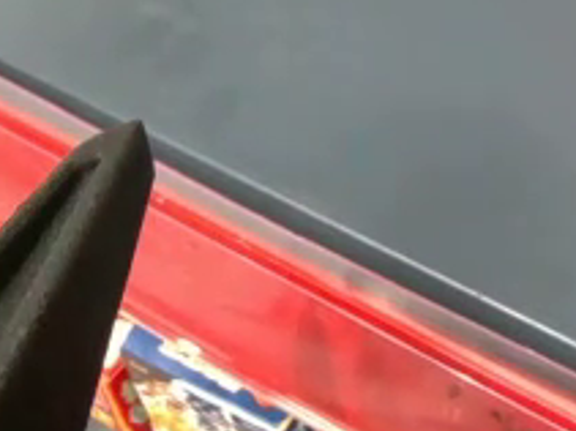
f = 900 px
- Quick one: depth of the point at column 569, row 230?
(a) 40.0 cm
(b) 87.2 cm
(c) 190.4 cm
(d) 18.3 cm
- d
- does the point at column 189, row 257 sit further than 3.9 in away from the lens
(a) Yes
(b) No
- a
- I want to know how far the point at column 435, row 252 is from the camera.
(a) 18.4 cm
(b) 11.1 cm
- a
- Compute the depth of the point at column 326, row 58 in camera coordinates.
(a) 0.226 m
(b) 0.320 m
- a
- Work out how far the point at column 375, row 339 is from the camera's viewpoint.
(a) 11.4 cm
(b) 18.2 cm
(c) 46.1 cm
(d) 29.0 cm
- b
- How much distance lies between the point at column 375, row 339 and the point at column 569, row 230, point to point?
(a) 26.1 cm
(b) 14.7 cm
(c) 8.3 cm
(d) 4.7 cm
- d
